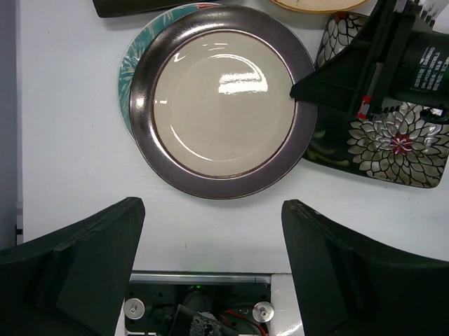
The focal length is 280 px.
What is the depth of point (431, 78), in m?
0.207
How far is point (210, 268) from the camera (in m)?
0.380
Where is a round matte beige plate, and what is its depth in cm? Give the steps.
Location: (225, 110)
Opposite edges: (224, 32), (224, 176)
Size in pixels = 176 − 32 = 144 px
Real size ≈ 17.2 cm
Distance from the camera = focal length × real size / size in pixels = 280 × 17.2 / 144 = 33.4 cm
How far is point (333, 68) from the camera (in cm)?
26.5
